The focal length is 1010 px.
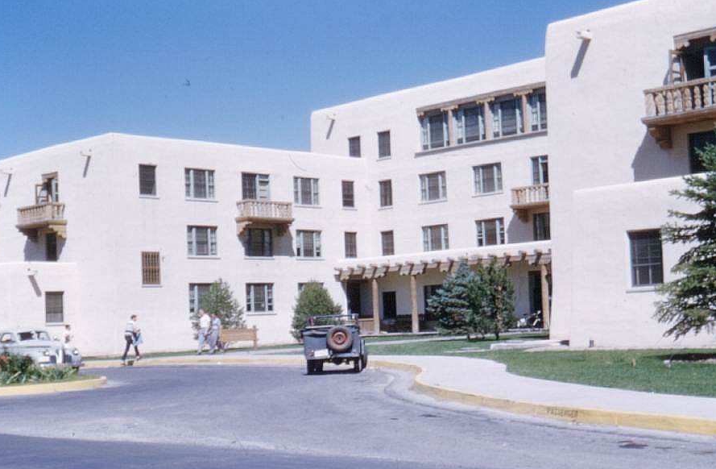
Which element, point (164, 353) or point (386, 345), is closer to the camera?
point (386, 345)

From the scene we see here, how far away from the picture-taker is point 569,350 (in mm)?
27459

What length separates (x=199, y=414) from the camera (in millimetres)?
15922

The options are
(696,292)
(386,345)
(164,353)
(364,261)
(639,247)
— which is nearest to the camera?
(696,292)

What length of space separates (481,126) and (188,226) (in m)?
15.7

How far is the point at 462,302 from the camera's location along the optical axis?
37.2 m

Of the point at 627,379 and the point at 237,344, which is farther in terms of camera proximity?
the point at 237,344

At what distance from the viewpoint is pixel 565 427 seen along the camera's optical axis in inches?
502

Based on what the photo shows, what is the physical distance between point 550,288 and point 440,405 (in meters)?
35.2

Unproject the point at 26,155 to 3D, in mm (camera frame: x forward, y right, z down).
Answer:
(52064, -16937, -4059)

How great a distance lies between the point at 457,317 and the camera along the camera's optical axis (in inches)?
1477

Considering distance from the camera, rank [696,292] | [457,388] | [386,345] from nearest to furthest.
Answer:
[457,388]
[696,292]
[386,345]

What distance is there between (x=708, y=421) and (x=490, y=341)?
24.7m

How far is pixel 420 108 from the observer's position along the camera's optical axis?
54.4 metres

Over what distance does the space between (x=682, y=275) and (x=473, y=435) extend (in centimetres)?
1415

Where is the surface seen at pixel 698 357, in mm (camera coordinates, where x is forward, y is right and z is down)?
(21557, 7272, 2622)

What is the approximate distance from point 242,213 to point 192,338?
22.3 feet

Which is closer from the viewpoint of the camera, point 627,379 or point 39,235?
point 627,379

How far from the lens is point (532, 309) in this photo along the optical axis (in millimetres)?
50710

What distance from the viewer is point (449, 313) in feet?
124

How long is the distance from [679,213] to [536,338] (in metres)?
16.6

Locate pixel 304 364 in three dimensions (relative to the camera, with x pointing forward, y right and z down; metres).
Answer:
(29.59, -1.55, 3.80)

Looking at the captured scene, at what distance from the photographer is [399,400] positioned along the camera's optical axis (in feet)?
56.4
